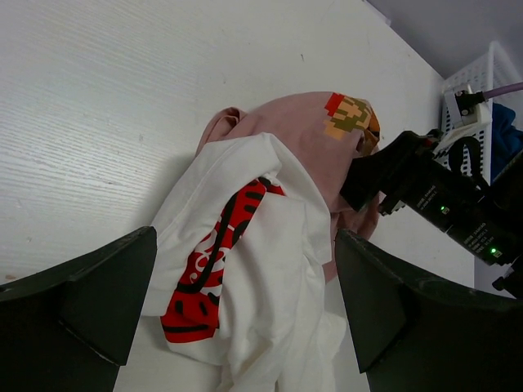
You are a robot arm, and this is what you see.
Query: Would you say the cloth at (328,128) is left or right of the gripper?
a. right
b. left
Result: a. right
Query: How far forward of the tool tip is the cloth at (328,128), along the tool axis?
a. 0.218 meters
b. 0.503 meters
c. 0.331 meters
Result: a. 0.218 meters
